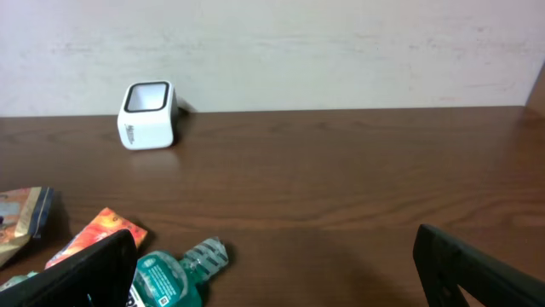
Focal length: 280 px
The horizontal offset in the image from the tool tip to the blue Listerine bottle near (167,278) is 8.4 centimeters left.
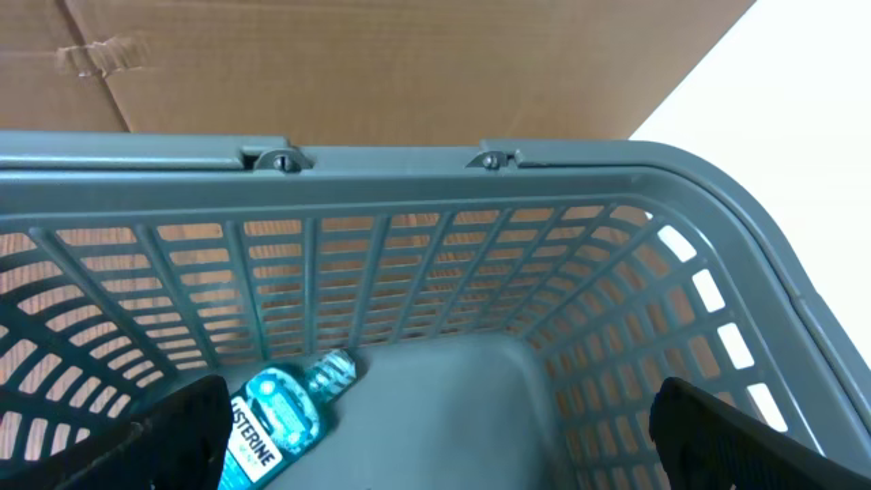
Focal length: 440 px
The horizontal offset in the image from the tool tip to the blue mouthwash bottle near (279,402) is 11.9 centimeters left.
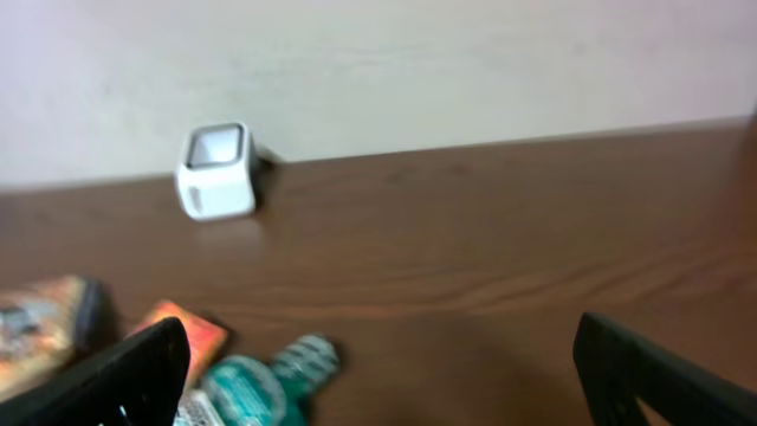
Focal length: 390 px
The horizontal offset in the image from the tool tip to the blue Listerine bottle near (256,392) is 7.2 centimeters left.
